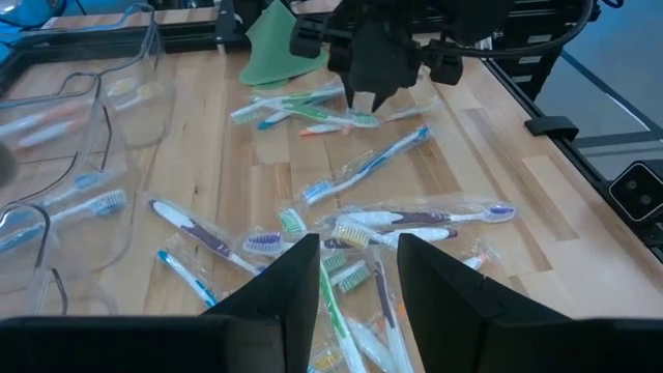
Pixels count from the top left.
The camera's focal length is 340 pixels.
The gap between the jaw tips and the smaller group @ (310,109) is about 36.3 centimeters.
